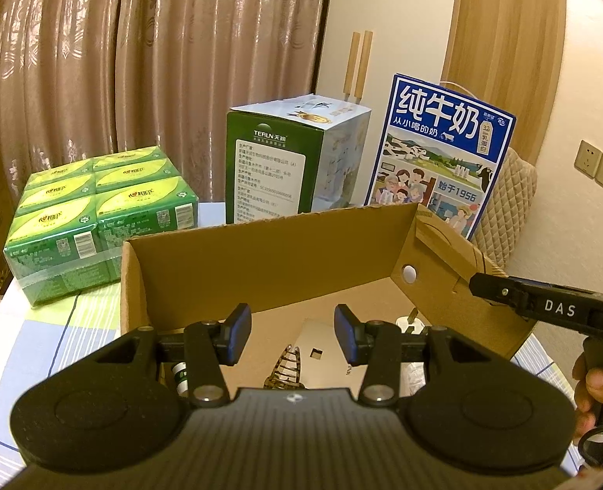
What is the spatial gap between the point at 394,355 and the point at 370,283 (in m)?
0.338

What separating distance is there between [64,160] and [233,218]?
50.60 inches

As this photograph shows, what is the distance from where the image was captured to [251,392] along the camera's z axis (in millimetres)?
61

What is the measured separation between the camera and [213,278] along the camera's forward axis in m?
0.271

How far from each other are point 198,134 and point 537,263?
1.424 metres

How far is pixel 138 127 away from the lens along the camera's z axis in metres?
1.047

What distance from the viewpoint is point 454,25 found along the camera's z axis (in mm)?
398

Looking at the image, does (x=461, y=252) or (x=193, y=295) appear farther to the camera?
(x=461, y=252)

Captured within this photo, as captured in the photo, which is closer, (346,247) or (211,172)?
(346,247)

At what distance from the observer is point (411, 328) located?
31.6 cm

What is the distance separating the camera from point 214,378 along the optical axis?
0.067 meters

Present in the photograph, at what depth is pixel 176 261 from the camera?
24.0 cm

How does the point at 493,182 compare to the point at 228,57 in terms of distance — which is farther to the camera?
the point at 228,57

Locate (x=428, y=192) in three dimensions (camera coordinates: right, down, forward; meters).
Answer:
(0.235, -0.096, 0.497)

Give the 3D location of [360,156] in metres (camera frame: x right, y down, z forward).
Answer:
(0.112, -0.167, 0.527)

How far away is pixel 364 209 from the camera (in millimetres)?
309

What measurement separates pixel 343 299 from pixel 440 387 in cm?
31.9
